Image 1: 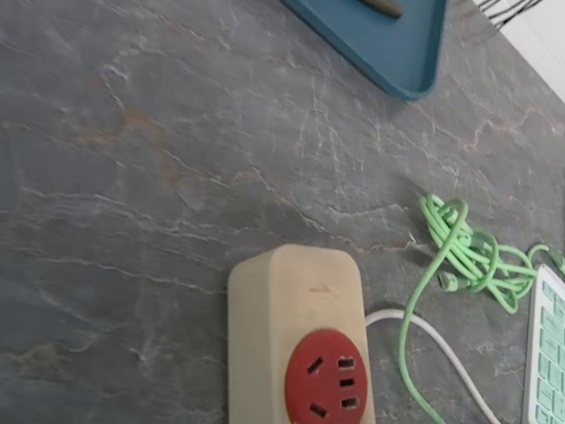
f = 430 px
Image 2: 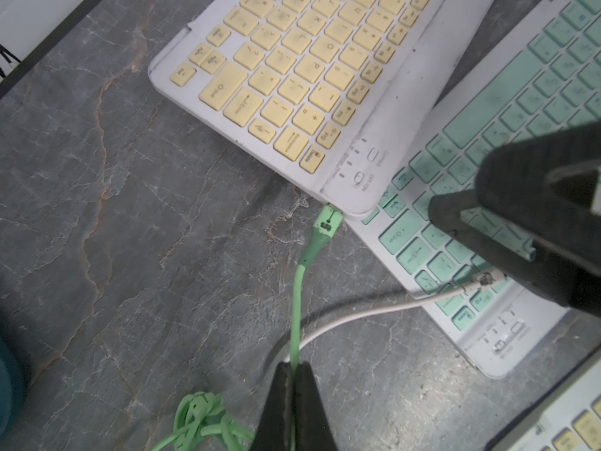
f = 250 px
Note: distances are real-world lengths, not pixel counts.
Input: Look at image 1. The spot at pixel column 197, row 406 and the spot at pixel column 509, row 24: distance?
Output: 46.4 cm
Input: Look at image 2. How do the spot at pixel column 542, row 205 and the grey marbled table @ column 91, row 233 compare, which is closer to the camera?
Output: The spot at pixel column 542, row 205
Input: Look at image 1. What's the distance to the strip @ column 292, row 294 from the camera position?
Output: 15.8 cm
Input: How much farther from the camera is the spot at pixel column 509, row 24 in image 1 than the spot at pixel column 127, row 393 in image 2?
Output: 26.3 cm
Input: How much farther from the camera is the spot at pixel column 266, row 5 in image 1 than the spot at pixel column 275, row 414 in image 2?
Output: 17.1 cm
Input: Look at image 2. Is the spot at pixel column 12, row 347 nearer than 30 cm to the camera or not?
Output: Yes
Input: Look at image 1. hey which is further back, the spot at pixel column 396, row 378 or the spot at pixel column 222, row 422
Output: The spot at pixel column 396, row 378
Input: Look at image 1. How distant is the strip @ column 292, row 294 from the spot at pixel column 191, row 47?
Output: 11.7 cm
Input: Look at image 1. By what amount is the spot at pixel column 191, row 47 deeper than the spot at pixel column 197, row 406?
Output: 4.4 cm
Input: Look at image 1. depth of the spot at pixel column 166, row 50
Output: 20.0 cm
